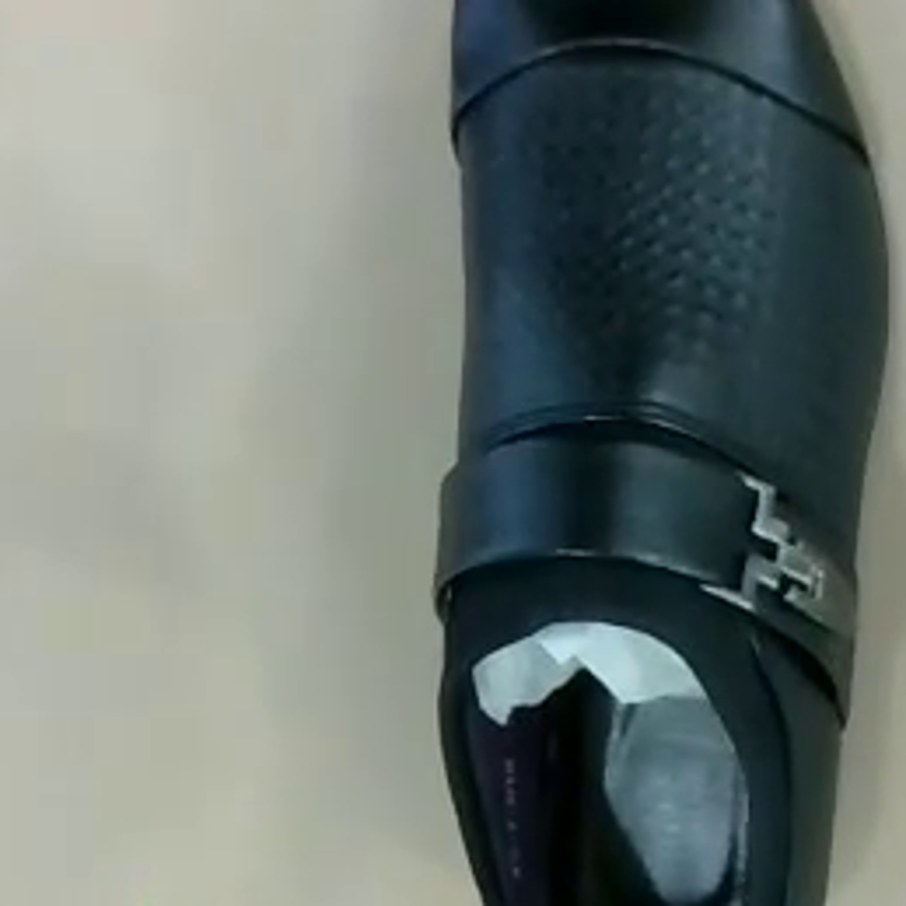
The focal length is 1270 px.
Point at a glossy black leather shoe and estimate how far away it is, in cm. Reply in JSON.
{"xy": [669, 190], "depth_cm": 23.0}
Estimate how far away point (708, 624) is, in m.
0.215
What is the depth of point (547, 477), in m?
0.220
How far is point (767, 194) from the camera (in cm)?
23.2
